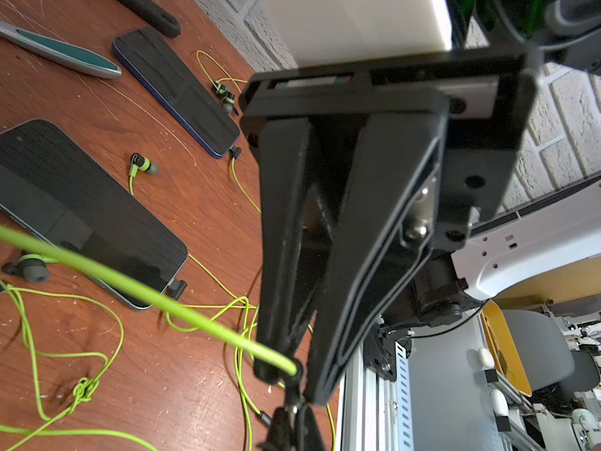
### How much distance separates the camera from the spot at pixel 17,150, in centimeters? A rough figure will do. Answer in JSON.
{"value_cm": 21}

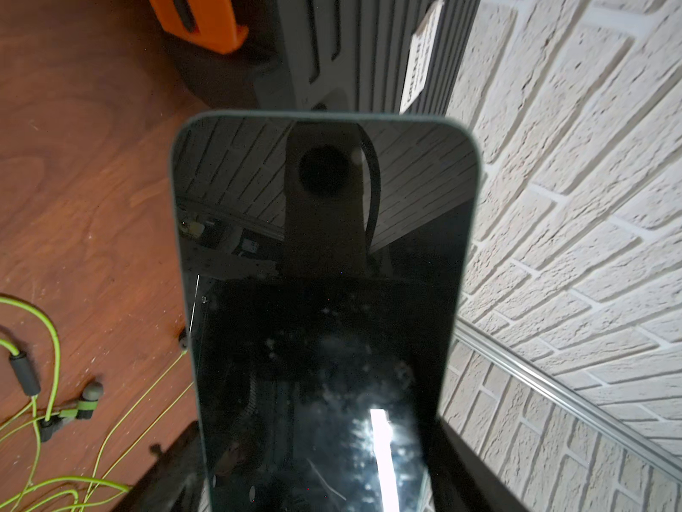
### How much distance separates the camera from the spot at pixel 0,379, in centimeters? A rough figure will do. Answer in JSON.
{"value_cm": 14}

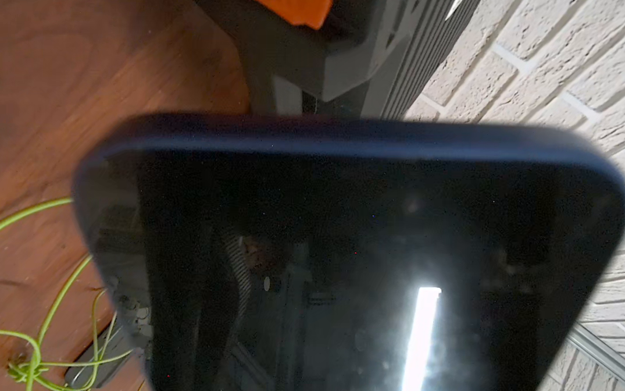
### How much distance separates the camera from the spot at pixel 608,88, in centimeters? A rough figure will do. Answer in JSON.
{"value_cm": 38}

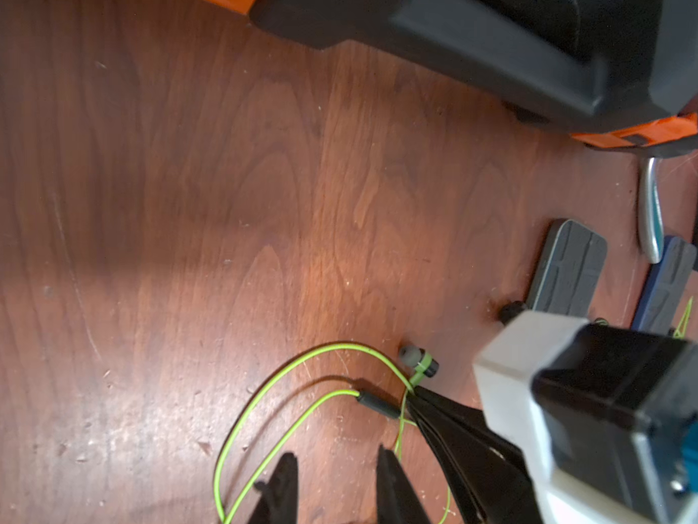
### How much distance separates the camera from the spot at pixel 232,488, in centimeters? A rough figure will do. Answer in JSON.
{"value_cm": 16}

